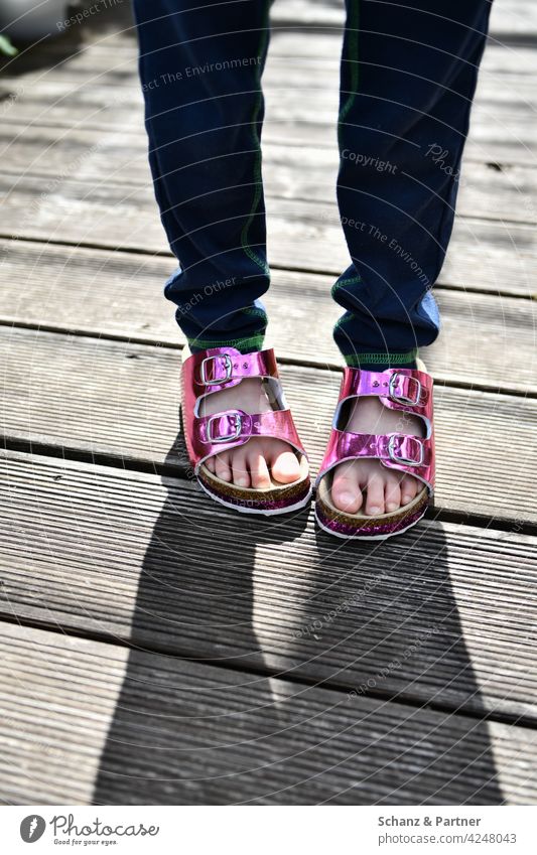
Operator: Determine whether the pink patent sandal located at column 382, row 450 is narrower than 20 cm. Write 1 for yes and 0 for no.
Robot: 1
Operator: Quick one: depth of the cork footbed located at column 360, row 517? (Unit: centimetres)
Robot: Around 86.2 cm.
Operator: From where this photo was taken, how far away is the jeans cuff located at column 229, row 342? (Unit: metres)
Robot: Around 0.935 m.
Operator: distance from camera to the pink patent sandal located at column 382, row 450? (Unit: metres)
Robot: Around 0.888 m.
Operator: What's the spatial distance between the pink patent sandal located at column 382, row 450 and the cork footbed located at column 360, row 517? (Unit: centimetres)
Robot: I'd say 5.4 cm.
